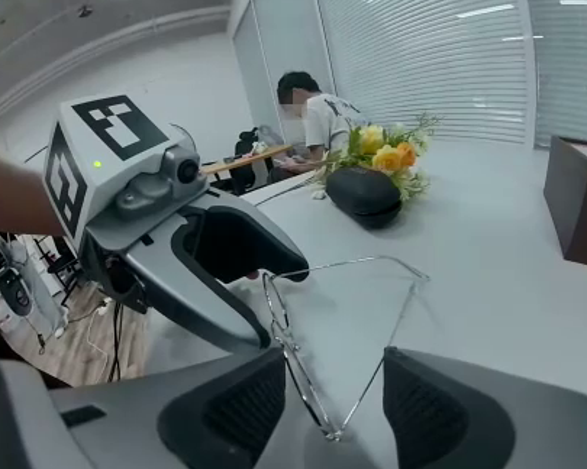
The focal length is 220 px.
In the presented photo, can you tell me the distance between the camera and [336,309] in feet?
0.57

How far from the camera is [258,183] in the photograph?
3011mm

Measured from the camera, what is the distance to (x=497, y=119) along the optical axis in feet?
1.69

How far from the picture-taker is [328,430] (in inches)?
3.78

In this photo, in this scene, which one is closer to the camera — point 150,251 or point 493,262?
point 150,251

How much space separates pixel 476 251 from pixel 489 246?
0.02 m

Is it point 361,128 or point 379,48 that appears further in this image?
point 379,48

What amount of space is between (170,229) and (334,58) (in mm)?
1509

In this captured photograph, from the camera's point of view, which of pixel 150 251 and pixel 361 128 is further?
pixel 361 128

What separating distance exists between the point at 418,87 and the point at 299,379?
1.10 m

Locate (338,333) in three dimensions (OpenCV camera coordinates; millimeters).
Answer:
(32, 75, 154)

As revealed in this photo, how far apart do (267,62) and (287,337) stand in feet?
8.63

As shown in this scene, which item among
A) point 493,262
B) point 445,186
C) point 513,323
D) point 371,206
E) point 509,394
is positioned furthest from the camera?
point 445,186

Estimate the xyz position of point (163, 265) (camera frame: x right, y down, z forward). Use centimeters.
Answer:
(-7.2, 1.6, 11.4)

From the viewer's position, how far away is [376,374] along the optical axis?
117 millimetres

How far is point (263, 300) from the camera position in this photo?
0.697ft

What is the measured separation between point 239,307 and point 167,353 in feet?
0.45

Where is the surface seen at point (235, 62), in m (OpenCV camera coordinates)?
(-0.946, -2.542, 2.845)

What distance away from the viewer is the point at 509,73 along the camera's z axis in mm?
406

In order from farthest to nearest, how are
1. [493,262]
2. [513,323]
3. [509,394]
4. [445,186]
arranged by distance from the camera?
[445,186], [493,262], [513,323], [509,394]

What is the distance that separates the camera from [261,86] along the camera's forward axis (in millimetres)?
2369

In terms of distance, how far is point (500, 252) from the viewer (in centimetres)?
16.0

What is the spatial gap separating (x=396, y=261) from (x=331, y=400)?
0.14 m
